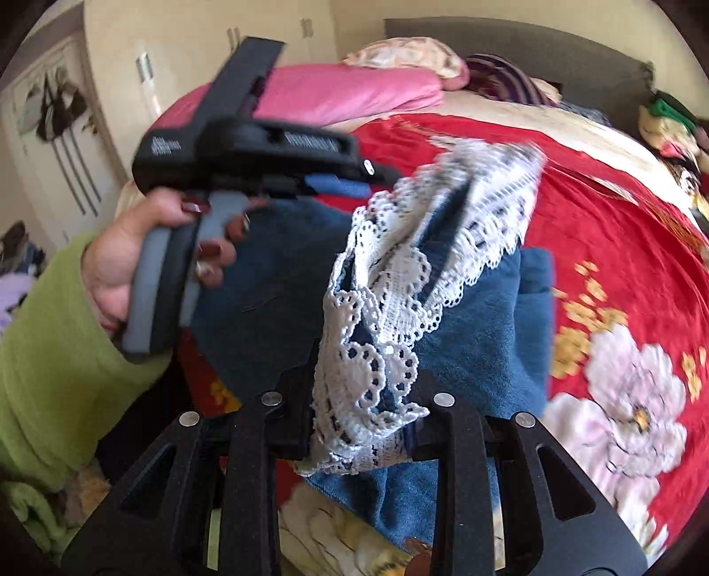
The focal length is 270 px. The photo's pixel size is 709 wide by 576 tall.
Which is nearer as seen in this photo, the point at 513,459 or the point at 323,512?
the point at 513,459

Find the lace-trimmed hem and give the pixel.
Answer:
(390, 301)

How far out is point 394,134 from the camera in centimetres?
46.7

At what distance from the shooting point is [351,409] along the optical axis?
70 millimetres

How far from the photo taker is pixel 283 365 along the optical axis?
0.547 ft

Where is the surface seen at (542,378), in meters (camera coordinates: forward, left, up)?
(0.125, -0.109, -0.056)

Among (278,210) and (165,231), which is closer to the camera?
(165,231)

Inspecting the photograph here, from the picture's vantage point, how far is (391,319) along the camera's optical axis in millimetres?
117

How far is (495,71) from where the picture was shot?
99.7 cm

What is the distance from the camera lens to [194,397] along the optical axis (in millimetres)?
178

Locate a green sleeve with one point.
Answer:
(57,354)

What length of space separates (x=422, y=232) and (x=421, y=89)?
908 millimetres

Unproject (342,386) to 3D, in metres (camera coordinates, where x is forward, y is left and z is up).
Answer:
(0.074, 0.003, -0.029)

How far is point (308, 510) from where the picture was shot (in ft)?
0.36

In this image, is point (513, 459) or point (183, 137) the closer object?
point (513, 459)

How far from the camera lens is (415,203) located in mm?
135

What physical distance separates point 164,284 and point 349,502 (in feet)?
0.50

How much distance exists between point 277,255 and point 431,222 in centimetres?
14.6

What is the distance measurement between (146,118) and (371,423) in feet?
7.71
